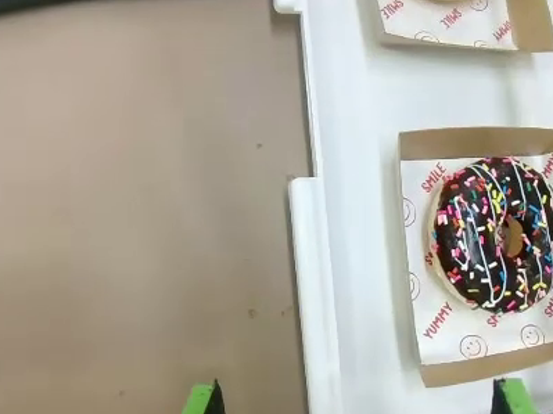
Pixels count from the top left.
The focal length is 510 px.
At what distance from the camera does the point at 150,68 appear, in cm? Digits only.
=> 26.8
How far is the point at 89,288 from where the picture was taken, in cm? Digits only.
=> 25.4
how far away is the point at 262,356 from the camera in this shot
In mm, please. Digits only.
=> 252
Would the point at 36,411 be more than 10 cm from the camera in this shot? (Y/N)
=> Y
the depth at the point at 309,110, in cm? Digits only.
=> 26.4
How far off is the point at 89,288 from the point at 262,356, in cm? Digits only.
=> 9.8
